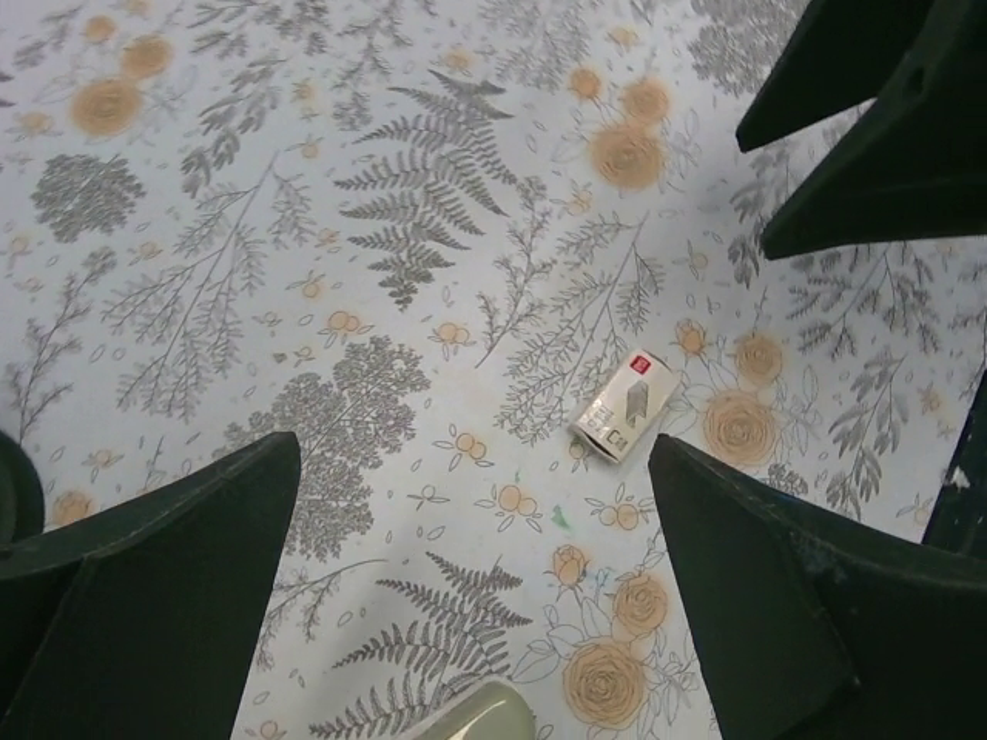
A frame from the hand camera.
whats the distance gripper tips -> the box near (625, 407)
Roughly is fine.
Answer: about 17 centimeters
